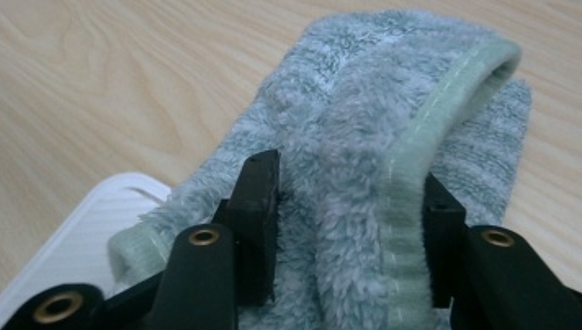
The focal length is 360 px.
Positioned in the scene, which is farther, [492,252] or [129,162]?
[129,162]

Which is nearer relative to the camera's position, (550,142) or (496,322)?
(496,322)

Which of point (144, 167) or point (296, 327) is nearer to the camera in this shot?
point (296, 327)

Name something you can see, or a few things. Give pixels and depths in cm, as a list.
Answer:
- fluffy grey-green cloth (360,124): 7.6 cm

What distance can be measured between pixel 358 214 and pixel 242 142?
52 mm

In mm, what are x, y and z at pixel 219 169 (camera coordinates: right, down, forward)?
(-21, 1, 107)

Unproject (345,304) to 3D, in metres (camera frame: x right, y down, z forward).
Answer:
(0.010, 0.027, 0.068)

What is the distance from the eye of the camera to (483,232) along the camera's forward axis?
6.8 cm

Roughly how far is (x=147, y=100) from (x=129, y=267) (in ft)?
0.32

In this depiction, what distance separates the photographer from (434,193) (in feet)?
0.25

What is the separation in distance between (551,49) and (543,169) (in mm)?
72

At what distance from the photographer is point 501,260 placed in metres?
0.06

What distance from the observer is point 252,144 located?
0.11 meters

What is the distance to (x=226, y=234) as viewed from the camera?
0.07 m

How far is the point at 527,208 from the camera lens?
0.433ft

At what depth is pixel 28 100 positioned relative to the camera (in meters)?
0.17

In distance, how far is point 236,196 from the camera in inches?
2.93

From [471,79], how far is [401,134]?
0.02m
